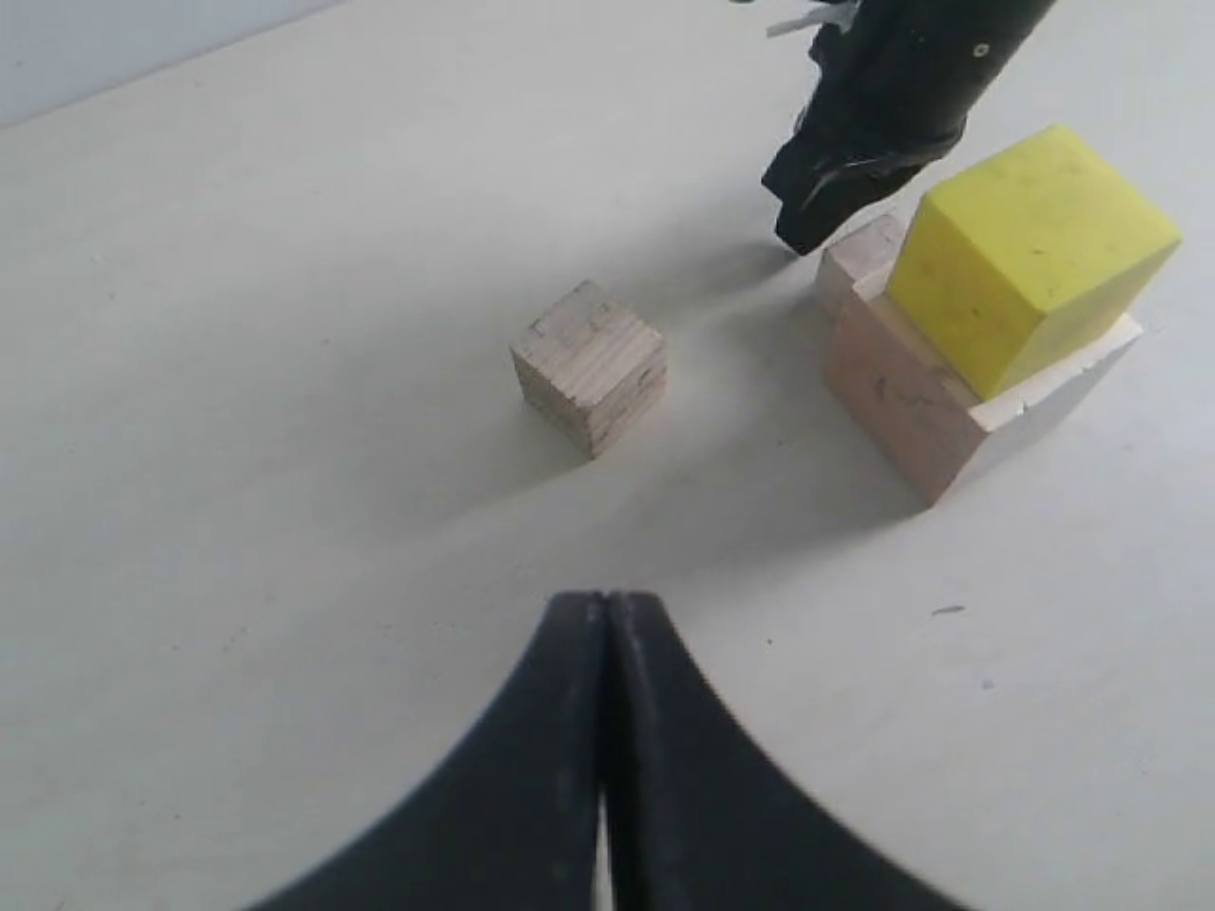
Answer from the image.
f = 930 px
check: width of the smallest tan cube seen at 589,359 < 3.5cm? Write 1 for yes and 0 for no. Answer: 0
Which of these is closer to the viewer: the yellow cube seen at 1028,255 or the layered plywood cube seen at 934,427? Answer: The yellow cube
